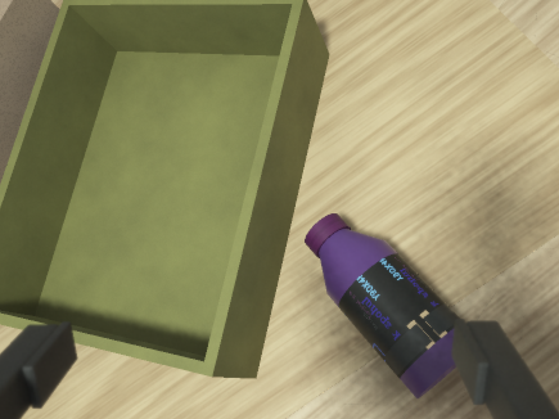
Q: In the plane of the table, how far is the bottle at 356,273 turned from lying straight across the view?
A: 51 deg
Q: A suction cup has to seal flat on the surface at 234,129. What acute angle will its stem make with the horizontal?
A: 90 deg
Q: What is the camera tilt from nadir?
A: 27 deg
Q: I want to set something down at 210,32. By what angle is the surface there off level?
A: 90 deg
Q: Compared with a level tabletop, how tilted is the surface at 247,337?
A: 90 deg
